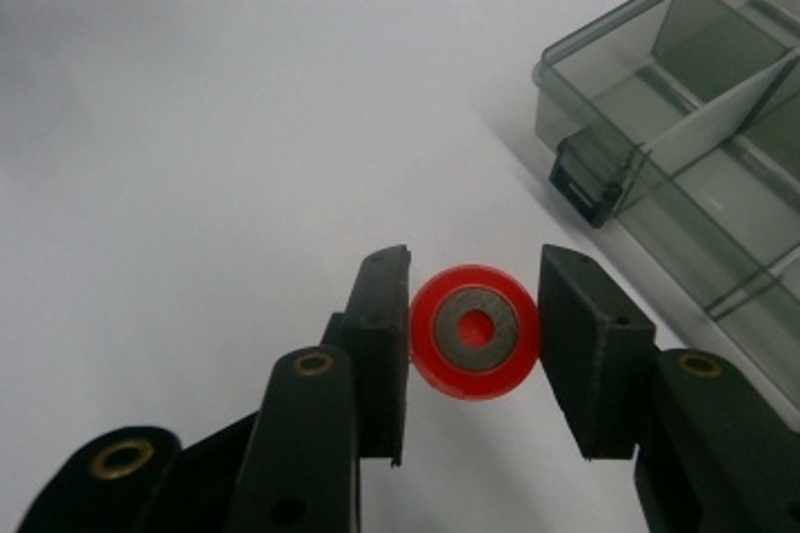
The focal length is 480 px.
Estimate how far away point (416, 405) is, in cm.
16.2
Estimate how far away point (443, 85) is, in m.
0.21
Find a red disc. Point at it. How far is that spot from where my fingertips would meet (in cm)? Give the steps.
Where the fingertips would meet: at (468, 294), depth ≈ 11.2 cm
Red disc: at (465, 383), depth ≈ 8.6 cm
Forward = object depth - fingertip depth = 8.6 - 11.2 = -2.6 cm
Right of the fingertips ≈ -0.3 cm
Down from the fingertips ≈ 1.4 cm
Distance = √(forward² + right² + down²) = √((-2.6)² + (-0.3)² + 1.4²) = 3.0 cm
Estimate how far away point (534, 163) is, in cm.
19.4
